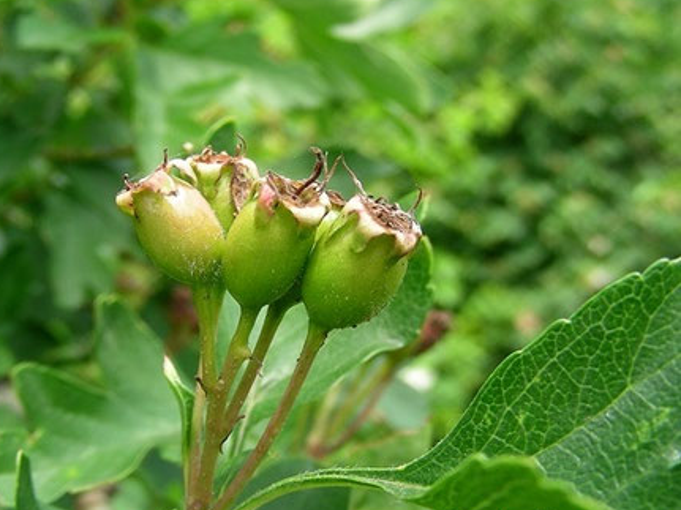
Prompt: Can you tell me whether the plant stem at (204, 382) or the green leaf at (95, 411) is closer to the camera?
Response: the plant stem

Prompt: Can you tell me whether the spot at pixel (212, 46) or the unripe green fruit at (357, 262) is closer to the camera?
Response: the unripe green fruit at (357, 262)

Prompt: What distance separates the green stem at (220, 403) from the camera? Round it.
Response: 0.11m

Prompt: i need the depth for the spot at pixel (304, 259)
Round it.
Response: 0.11m

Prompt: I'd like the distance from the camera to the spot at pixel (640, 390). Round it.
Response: 0.10m

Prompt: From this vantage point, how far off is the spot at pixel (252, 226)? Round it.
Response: 0.11m

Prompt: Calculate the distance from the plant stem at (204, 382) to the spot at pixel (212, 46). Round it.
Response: 0.08m

